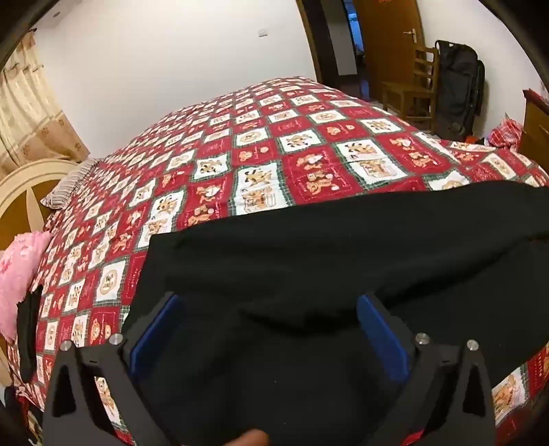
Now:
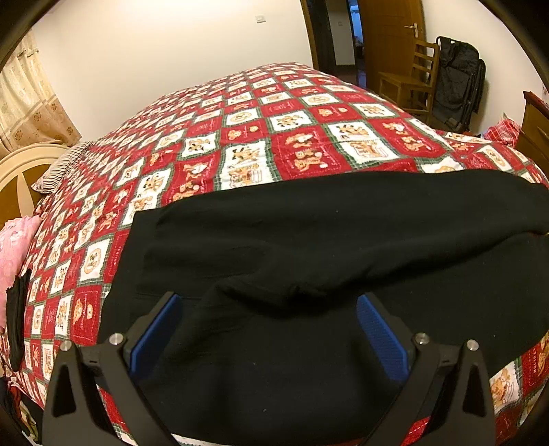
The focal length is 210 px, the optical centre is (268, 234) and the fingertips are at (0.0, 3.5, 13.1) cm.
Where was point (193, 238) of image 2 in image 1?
[211, 264]
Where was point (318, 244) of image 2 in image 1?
[333, 268]
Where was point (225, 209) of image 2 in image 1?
[242, 235]
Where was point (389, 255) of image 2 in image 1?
[399, 276]
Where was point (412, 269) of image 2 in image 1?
[421, 287]
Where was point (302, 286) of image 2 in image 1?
[319, 308]
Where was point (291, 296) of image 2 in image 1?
[307, 318]
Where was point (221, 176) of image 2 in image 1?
[235, 199]
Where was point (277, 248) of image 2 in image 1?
[295, 274]
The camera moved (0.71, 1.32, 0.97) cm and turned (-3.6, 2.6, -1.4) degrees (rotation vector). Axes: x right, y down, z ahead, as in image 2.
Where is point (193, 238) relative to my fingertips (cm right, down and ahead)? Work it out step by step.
Same point in image 1: (211, 264)
Lens distortion: too large to triangulate
Depth ≈ 22.8 cm
Right of the camera ≈ -8.5 cm
Down from the camera ≈ 0.5 cm
From the fingertips = (right, down, depth) - fingertips = (-8.5, 0.5, 22.8) - (0.0, 3.5, 13.1) = (-8.5, -3.0, 9.7) cm
Between the fingers? no
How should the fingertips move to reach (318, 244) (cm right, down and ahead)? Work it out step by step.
Same point in image 1: (333, 268)
Lens distortion: too large to triangulate
Depth ≈ 19.4 cm
Right of the camera = (x - centre x) × depth / focal length = (318 - 268) × 19.4 / 210 = 4.6 cm
Down from the camera = (y - centre y) × depth / focal length = (244 - 234) × 19.4 / 210 = 0.9 cm
From the fingertips = (right, down, depth) - fingertips = (4.6, 0.9, 19.4) - (0.0, 3.5, 13.1) = (4.6, -2.6, 6.3) cm
Between the fingers? no
